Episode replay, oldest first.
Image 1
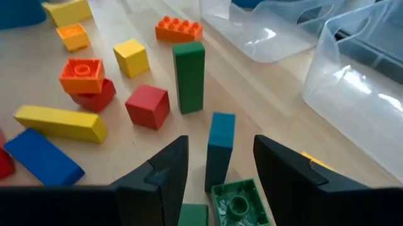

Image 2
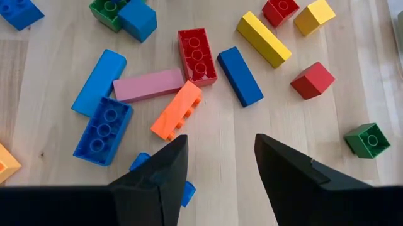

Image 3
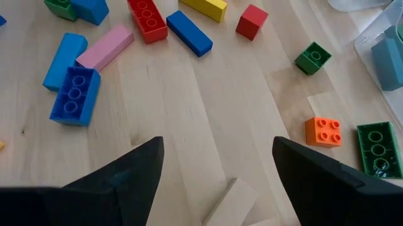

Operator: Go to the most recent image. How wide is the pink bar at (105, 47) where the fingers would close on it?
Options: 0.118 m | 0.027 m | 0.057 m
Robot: 0.027 m
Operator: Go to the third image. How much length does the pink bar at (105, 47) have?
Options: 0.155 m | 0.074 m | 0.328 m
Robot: 0.074 m
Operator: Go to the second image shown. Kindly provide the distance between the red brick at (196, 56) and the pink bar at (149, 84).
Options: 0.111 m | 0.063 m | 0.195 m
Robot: 0.063 m
